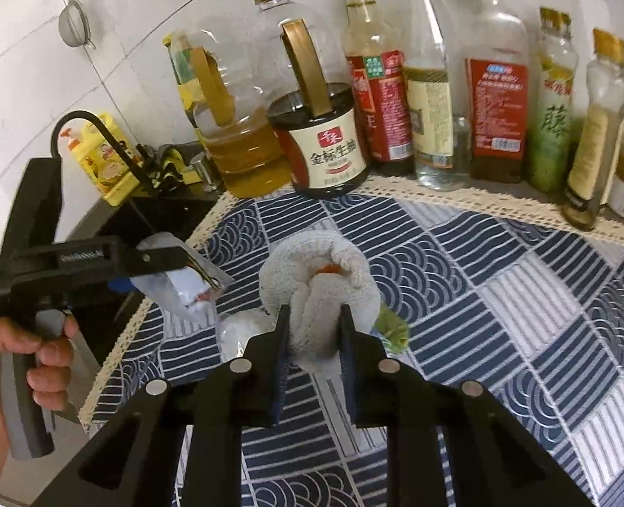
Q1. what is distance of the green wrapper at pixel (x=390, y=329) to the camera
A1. 17.8 centimetres

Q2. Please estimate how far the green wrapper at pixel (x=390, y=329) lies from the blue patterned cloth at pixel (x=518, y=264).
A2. 13.3 centimetres

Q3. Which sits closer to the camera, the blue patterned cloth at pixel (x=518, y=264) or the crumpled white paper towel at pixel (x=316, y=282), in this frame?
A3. The crumpled white paper towel

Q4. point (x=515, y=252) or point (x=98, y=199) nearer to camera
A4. Point (x=515, y=252)

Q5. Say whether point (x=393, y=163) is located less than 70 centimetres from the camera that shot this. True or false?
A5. True

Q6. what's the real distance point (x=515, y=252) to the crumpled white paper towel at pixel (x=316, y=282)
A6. 19.3 centimetres

